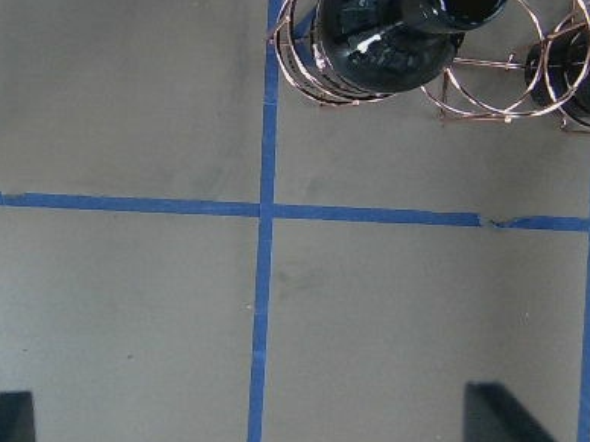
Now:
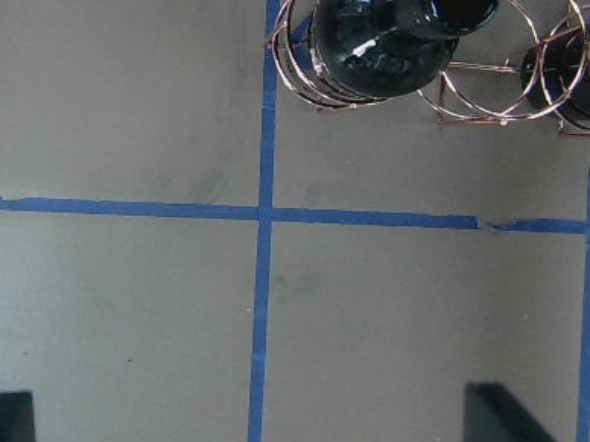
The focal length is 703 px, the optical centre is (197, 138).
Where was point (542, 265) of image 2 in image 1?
[544, 263]
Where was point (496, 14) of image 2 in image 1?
[502, 9]
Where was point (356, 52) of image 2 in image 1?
[360, 47]
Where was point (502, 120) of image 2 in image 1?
[506, 117]
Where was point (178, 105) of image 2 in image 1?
[179, 101]
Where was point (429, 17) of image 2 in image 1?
[437, 11]
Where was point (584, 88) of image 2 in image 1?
[589, 85]
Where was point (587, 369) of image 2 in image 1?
[589, 368]
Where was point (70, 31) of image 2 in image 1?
[70, 25]
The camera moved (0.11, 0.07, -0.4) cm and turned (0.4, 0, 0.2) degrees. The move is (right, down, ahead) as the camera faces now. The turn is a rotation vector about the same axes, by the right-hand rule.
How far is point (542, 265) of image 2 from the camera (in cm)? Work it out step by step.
Match in image 1: (544, 263)
Lens distortion: small
Corrected for the turn = (544, 263) rotated by (-0.4, 0, -0.2) degrees = (545, 267)
Shift in x = 545 - 542 = 3 px, too small to triangulate
Depth ≈ 50.7 cm
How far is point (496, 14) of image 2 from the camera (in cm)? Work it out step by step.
Match in image 1: (502, 9)
Lens distortion: small
Corrected for the turn = (502, 9) rotated by (-0.4, 0, -0.2) degrees = (501, 13)
Shift in x = 501 - 496 = 5 px, too small to triangulate
Depth ≈ 50.7 cm
